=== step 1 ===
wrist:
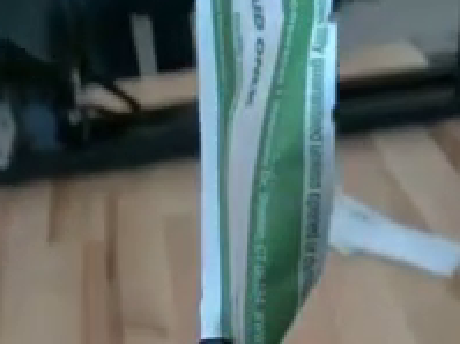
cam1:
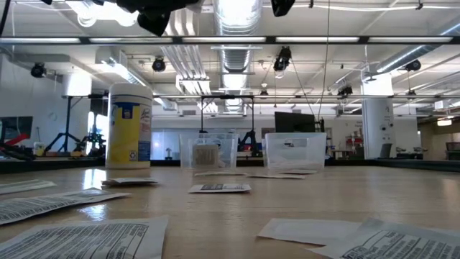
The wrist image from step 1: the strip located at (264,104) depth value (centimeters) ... 9.5
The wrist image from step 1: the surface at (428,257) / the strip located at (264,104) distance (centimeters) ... 41.1
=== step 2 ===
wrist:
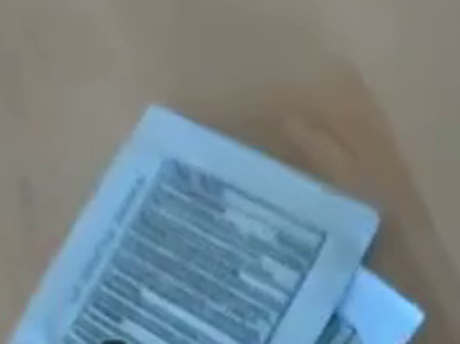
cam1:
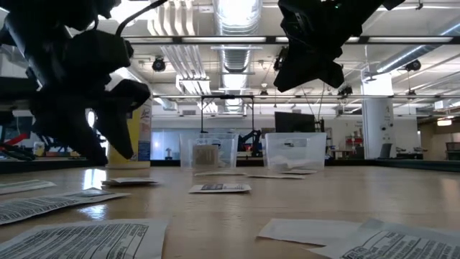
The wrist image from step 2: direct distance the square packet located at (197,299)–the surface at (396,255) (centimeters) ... 3.6
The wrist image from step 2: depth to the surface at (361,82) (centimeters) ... 14.6
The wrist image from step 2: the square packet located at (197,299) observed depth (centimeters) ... 13.5
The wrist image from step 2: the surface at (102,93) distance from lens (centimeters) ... 15.4
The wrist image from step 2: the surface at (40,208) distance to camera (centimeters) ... 14.9
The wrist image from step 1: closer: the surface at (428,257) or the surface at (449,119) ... surface at (428,257)
